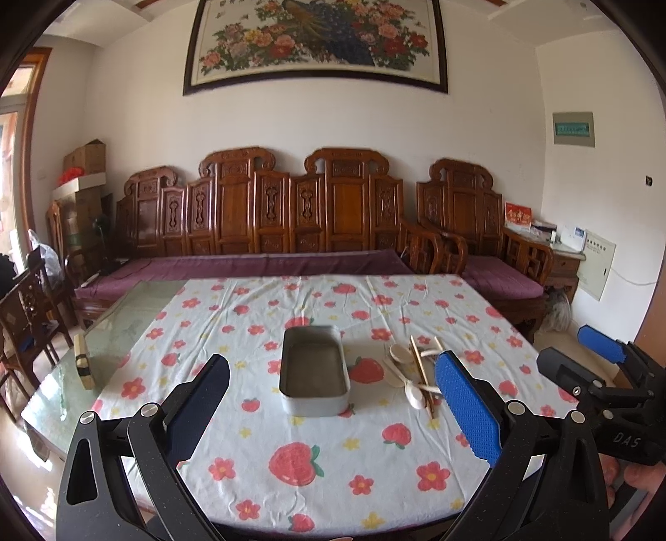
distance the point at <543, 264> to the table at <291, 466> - 64.5 in
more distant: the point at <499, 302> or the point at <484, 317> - The point at <499, 302>
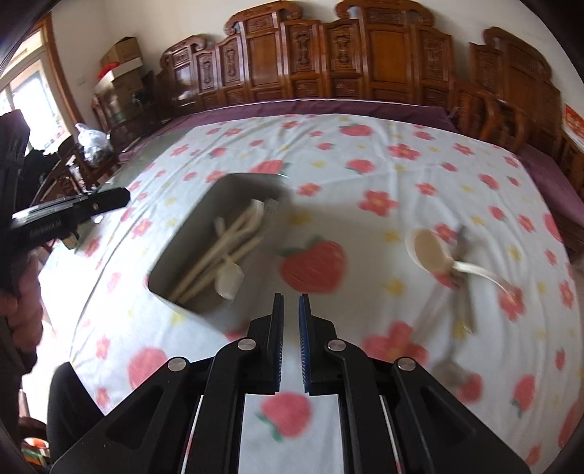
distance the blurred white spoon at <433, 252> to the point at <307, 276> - 5.9 in
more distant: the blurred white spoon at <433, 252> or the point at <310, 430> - The blurred white spoon at <433, 252>
